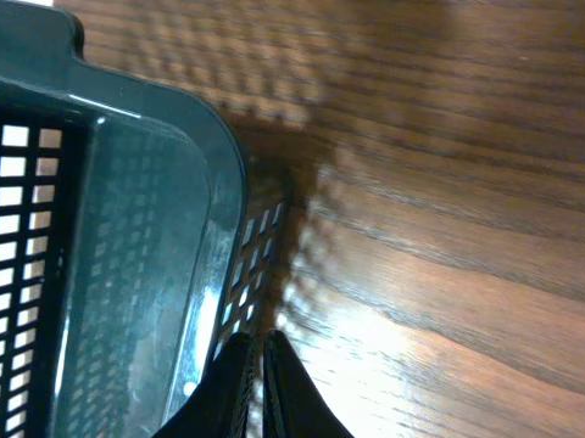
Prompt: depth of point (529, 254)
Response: 5.4 in

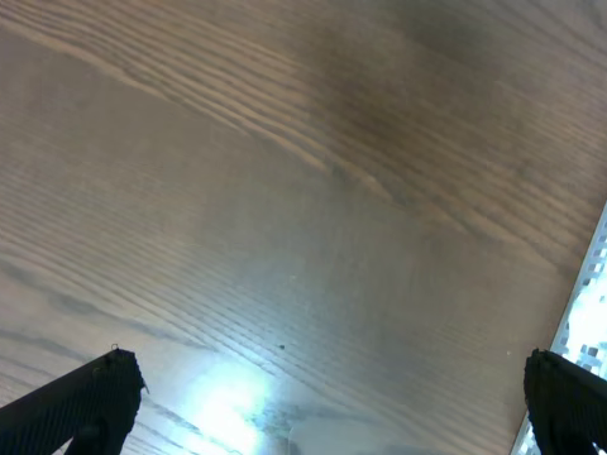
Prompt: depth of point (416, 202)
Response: 14.1 in

